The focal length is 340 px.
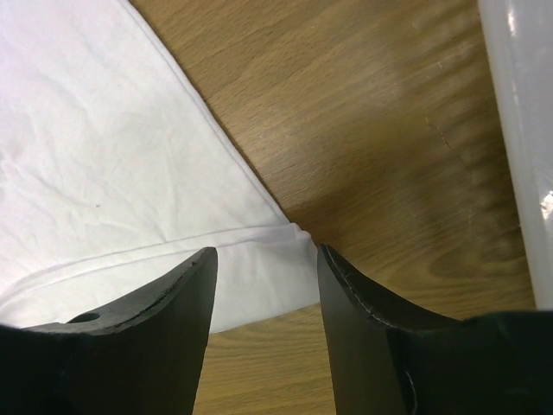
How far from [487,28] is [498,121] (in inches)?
1.48

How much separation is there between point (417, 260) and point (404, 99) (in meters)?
0.077

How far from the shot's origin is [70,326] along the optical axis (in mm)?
65

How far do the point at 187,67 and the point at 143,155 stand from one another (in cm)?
5.5

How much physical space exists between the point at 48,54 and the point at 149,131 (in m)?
0.076

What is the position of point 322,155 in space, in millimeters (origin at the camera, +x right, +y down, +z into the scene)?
(22, -27, 168)

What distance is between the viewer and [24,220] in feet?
0.757

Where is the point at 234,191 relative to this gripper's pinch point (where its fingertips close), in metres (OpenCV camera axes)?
(-0.018, -0.029, 0.036)

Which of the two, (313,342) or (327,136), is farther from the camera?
(313,342)

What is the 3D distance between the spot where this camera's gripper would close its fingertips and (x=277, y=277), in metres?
0.045

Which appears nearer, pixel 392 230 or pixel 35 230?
pixel 392 230

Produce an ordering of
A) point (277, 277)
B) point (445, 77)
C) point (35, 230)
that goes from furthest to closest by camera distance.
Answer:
1. point (35, 230)
2. point (277, 277)
3. point (445, 77)

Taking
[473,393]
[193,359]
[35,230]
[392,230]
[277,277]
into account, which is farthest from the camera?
[35,230]

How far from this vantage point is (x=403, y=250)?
0.553ft

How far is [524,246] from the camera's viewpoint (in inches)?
6.04

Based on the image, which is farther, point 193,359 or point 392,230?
point 392,230

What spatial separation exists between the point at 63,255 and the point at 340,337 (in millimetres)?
211

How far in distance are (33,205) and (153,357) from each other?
0.678 ft

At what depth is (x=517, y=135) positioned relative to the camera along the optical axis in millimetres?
137

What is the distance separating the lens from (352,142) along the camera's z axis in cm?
16.3

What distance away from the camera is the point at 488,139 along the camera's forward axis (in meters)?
0.147

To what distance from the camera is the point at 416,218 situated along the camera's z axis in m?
0.163

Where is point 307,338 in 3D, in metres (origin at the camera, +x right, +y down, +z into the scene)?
(0.017, 0.074, 0.195)

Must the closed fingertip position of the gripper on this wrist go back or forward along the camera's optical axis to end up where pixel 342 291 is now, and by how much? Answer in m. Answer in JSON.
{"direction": "back", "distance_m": 0.057}

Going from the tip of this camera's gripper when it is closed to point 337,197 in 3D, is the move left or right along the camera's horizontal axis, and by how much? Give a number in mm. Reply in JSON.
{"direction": "right", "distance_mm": 35}

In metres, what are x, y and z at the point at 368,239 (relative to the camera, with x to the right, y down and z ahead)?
(0.045, 0.015, 0.172)

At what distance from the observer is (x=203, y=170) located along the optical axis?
187 mm
